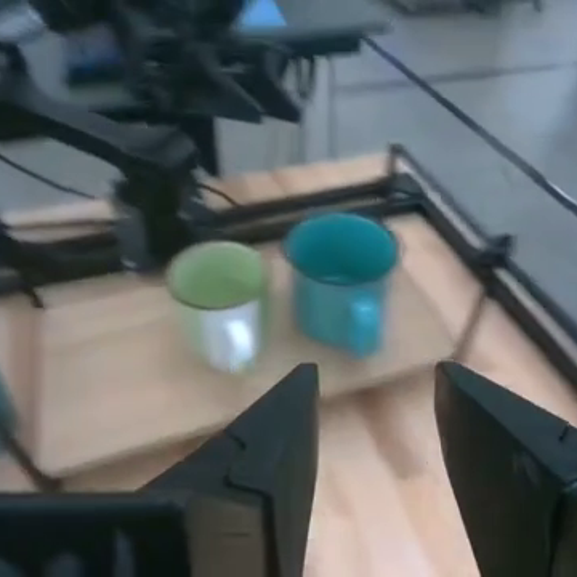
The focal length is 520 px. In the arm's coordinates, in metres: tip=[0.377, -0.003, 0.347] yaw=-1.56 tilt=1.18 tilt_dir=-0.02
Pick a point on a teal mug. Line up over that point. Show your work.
Teal mug: at (342, 249)
Spot straight below the gripper: below the image
Error right in the image ≈ 0.022 m
Error up in the image ≈ 0.363 m
Image right, in the arm's axes = (cos(yaw), sin(yaw)) = (cos(-1.56), sin(-1.56)) = (0.011, -1.000)
Image up, in the arm's axes = (-sin(yaw), cos(yaw)) = (1.000, 0.011)
Move = error right × image right + error up × image up = 0.022 × (0.011, -1.000) + 0.363 × (1.000, 0.011) = (0.363, -0.018) m
New position = tip + move = (0.377, -0.003) + (0.363, -0.018) = (0.740, -0.021) m
Length of the move = √(0.363² + (-0.018)²) = 0.363 m
Lined up before the move (within 0.02 m)? 0.363 ≥ 0.02, so no
